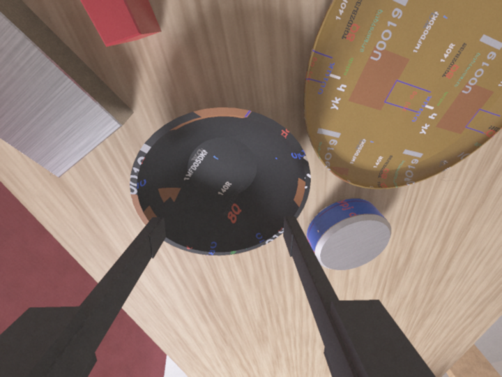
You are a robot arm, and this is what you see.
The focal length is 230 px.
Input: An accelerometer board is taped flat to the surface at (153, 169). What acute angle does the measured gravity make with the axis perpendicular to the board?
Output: 54 deg
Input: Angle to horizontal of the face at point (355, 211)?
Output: 89 deg
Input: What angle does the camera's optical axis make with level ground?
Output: 54 deg
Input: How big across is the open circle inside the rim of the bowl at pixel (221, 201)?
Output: 120 millimeters
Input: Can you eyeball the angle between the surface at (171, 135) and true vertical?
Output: 31 deg
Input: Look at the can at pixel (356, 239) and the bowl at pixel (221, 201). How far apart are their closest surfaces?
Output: 56 millimeters
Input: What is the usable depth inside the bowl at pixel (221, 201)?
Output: 39 millimeters
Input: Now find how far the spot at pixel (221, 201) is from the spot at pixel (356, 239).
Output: 145 millimeters
